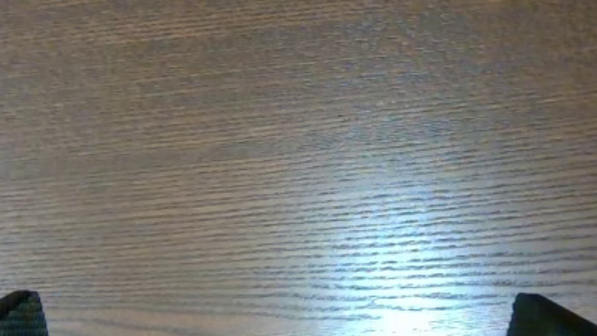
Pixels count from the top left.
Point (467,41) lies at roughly 17.7 cm from the camera.
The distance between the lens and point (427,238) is 21.0 cm.
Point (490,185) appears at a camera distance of 20.2 cm.
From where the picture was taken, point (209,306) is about 21.6 cm away.
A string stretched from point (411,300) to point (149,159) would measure 13.0 cm.
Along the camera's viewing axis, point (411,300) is 22.3 cm out.
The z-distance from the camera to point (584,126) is 19.4 cm.
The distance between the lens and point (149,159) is 18.6 cm.
